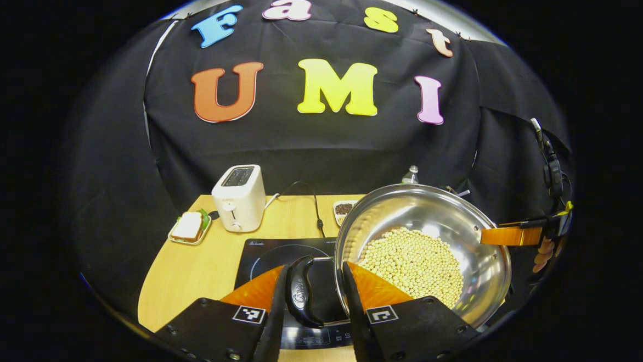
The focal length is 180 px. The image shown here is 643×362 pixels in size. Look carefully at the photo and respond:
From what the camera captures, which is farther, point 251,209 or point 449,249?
point 251,209

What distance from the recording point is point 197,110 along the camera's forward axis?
0.544m

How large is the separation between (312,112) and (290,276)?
68.8 centimetres

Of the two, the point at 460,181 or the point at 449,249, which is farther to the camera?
the point at 460,181

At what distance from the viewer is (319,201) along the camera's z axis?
0.649 m

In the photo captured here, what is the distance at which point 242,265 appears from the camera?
33.0cm

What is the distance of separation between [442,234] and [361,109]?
641 millimetres

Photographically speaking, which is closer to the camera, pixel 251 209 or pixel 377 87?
pixel 251 209

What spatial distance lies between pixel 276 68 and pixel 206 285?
0.838 meters

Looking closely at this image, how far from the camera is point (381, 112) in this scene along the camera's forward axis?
2.249 ft

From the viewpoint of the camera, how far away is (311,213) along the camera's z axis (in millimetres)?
578

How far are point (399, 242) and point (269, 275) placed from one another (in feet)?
0.605

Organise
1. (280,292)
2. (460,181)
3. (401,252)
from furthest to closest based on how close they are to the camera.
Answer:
(460,181)
(401,252)
(280,292)

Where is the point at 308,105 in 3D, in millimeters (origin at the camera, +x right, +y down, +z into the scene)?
(-54, -351, 653)

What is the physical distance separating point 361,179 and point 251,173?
1.576 feet

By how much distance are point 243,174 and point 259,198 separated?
100 millimetres

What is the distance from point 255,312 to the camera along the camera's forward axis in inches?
2.28

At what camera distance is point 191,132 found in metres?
0.583

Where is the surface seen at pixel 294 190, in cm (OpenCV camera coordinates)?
(-12.1, 5.0, 78.7)

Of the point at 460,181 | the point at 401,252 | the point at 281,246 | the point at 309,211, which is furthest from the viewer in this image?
the point at 460,181

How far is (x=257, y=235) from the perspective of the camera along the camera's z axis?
1.524 ft

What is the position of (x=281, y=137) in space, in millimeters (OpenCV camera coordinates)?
(-167, -206, 697)

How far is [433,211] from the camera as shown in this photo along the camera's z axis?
0.766 feet
